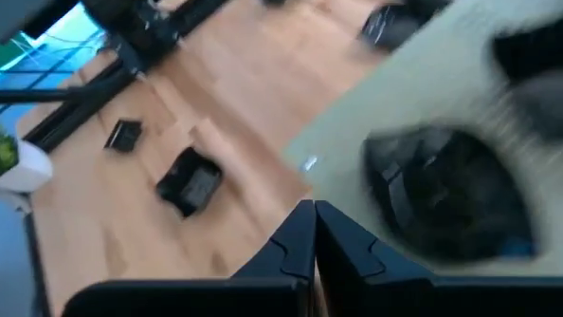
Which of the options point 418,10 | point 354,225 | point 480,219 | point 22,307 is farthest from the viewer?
point 22,307

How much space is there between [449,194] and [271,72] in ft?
1.294

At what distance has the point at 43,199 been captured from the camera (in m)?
0.576

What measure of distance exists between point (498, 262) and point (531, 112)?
97mm

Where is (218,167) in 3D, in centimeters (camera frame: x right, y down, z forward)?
(-9.1, 1.3, 44.7)

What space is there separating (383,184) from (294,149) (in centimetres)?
8.4

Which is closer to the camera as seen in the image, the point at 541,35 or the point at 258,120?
the point at 541,35

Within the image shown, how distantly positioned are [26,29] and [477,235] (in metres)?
1.141

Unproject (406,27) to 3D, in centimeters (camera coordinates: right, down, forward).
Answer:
(18.0, -19.0, 43.8)

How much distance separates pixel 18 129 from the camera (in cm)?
70.2

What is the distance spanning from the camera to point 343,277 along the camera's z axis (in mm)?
68

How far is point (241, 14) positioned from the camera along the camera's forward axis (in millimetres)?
611

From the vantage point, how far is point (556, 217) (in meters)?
0.167

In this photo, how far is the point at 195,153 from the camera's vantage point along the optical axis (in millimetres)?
453

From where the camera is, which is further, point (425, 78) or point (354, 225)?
point (425, 78)

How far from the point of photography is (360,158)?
22.7cm

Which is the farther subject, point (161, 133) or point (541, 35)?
point (161, 133)

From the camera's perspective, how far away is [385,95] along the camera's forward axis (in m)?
0.243

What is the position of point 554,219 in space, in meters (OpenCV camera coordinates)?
(0.153, 0.034, 0.167)

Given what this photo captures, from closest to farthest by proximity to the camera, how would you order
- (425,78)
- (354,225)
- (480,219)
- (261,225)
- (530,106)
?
(354,225) → (480,219) → (530,106) → (425,78) → (261,225)

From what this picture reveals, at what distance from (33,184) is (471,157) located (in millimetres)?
704

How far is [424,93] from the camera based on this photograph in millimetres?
232

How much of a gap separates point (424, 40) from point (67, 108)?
69.1 cm
